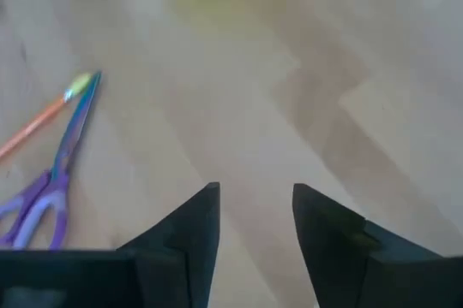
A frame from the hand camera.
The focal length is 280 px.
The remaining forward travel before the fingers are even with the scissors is 4 inches.
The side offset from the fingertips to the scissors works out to 7 inches left.
